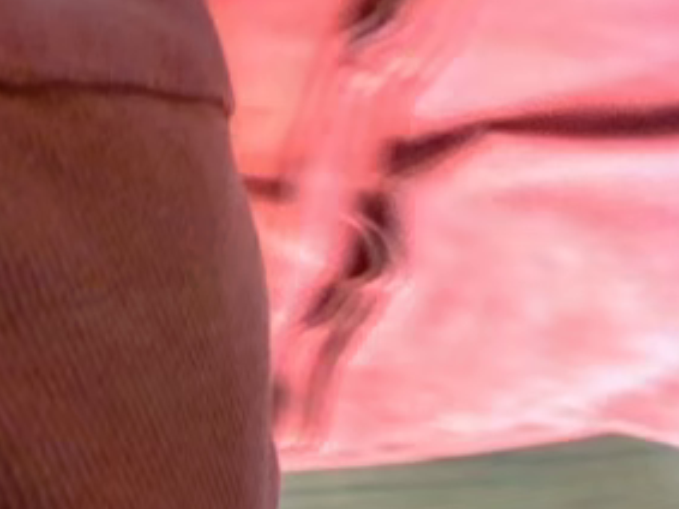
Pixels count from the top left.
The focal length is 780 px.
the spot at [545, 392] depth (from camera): 24.8 cm.
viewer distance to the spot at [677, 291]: 24.5 cm.
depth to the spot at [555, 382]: 24.7 cm.
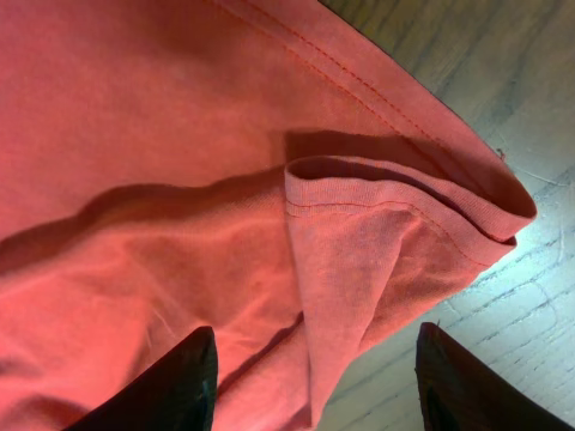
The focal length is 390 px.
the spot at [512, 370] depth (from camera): 19.5 cm.
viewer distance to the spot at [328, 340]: 17.7 cm.
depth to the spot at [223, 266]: 17.6 cm.
